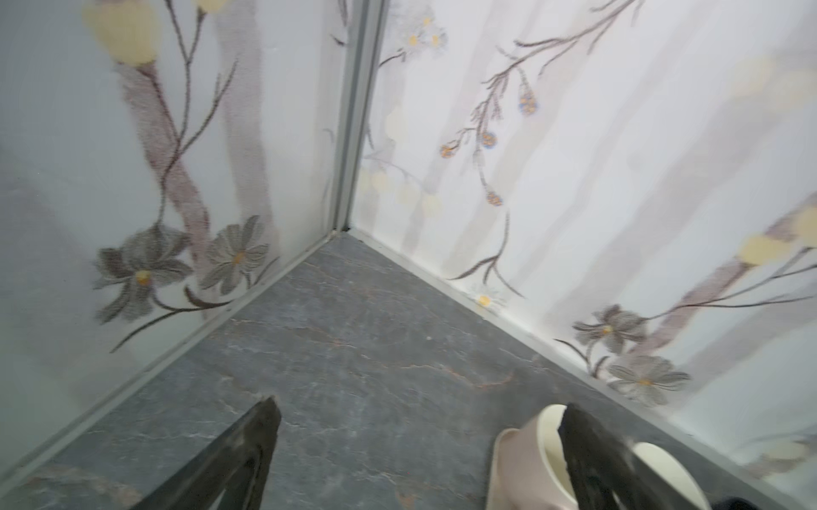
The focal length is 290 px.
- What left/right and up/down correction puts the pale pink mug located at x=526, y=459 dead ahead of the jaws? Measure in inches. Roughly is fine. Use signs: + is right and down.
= [4, 8]
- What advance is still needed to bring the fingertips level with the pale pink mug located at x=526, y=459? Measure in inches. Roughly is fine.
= 4
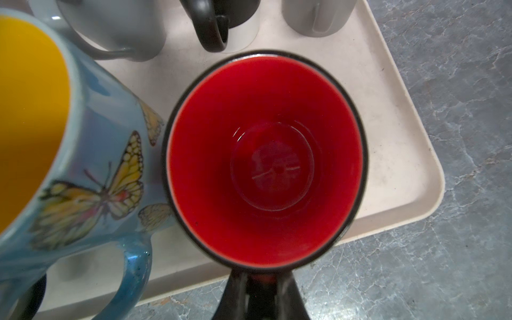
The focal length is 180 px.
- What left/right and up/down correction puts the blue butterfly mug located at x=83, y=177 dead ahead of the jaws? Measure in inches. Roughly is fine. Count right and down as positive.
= [-2, -2]
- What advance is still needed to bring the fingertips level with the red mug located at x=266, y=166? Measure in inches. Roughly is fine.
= 2
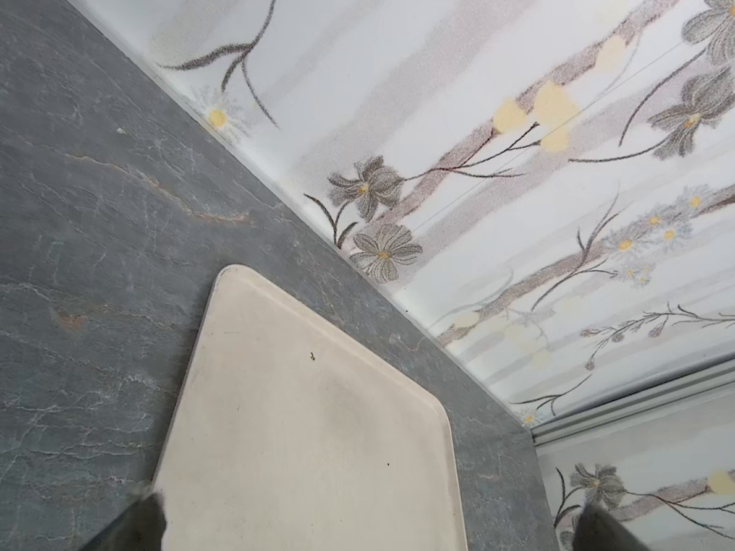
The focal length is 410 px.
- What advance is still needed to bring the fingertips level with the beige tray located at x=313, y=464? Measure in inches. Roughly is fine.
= 8
